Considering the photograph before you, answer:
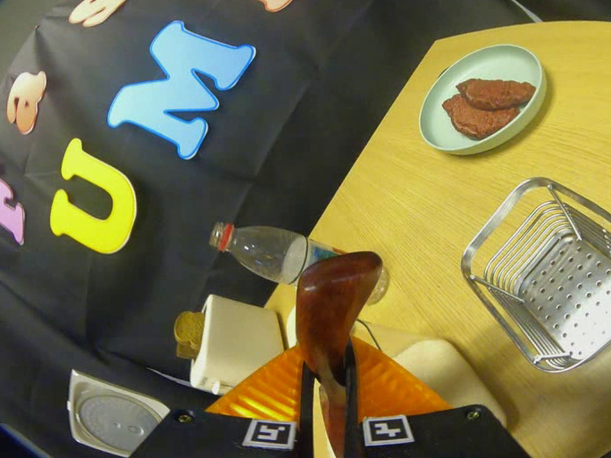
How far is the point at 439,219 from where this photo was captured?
0.311m

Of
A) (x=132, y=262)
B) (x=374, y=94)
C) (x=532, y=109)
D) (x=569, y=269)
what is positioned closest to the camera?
(x=569, y=269)

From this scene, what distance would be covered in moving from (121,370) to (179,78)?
1218 mm

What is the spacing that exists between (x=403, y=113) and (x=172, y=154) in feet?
1.819

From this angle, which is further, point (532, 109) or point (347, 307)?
point (532, 109)

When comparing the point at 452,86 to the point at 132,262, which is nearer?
the point at 452,86

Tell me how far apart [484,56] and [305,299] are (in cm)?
40.4

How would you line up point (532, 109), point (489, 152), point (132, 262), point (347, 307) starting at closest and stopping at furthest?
point (347, 307), point (532, 109), point (489, 152), point (132, 262)

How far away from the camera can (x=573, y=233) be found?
149 millimetres

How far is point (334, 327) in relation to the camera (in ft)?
0.321

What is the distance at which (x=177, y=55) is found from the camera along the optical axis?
0.540 meters

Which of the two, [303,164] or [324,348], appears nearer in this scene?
[324,348]

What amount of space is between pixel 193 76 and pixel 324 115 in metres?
0.350

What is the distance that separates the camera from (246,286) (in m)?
0.843

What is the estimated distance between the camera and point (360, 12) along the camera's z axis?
497 millimetres

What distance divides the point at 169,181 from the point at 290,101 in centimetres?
38.6

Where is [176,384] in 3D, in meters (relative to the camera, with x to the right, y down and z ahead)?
(-0.562, 0.747, 0.965)

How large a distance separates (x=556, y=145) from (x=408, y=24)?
0.591m

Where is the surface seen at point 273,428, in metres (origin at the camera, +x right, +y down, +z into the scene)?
(-0.011, 0.067, 0.065)

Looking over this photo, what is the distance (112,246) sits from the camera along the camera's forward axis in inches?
28.92

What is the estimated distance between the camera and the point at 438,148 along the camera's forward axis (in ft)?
1.030

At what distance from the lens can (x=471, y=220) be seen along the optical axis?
0.869 ft

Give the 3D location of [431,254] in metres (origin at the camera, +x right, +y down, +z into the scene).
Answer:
(0.140, 0.034, 0.302)
